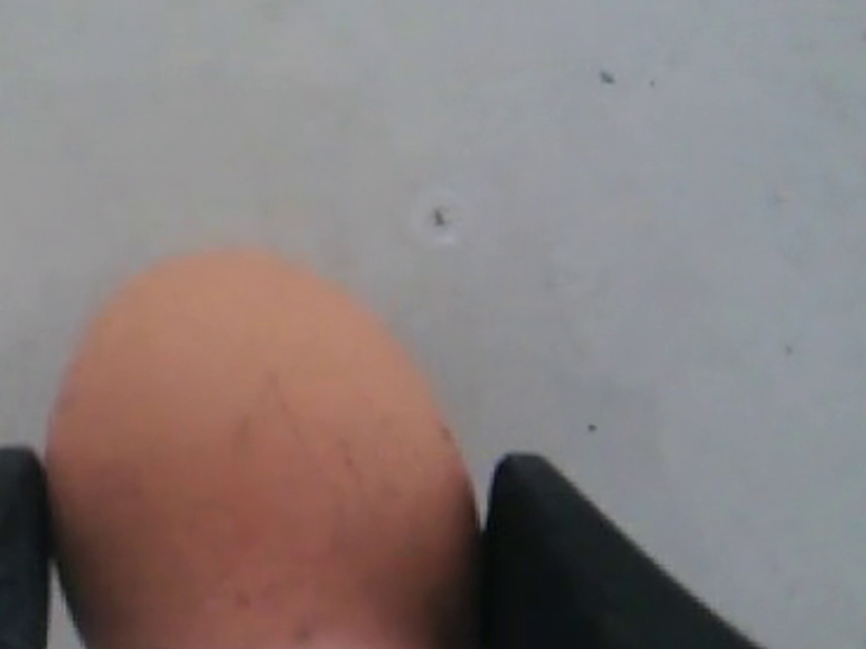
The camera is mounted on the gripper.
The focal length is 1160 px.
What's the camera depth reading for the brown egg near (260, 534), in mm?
105
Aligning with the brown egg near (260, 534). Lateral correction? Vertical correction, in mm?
left: 1 and up: 9
